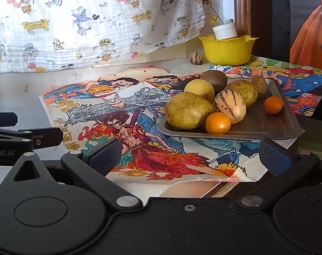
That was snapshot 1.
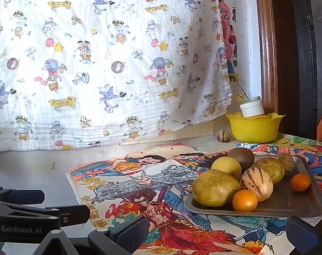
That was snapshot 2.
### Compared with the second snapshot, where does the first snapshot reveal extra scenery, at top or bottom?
Bottom

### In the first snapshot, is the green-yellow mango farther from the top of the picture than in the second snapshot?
No

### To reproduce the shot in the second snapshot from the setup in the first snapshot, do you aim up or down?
Up

